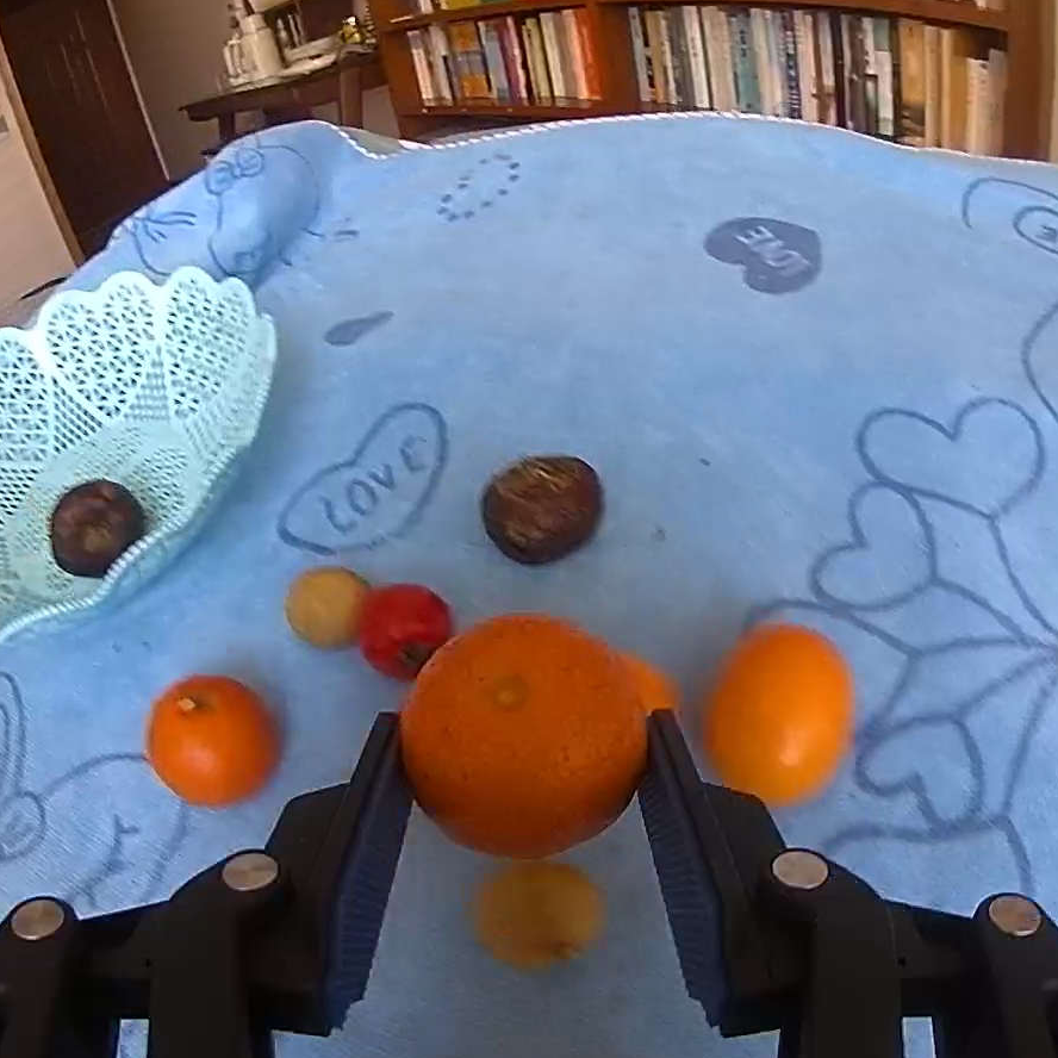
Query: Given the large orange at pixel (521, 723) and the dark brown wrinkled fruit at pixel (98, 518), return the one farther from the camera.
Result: the dark brown wrinkled fruit
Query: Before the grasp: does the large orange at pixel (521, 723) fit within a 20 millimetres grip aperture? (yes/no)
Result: no
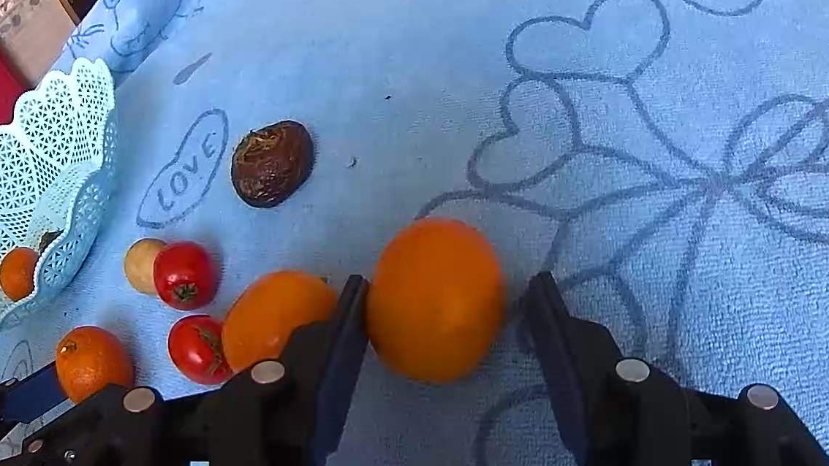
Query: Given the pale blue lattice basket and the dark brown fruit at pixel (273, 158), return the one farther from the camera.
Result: the pale blue lattice basket
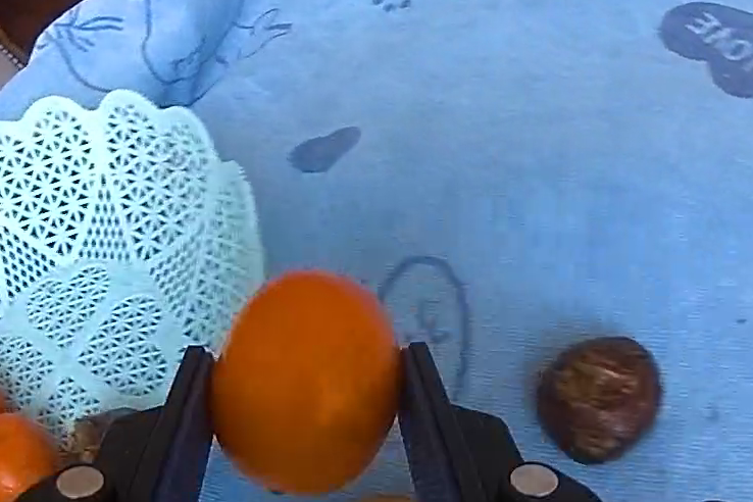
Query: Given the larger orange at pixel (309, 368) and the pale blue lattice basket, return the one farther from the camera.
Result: the pale blue lattice basket
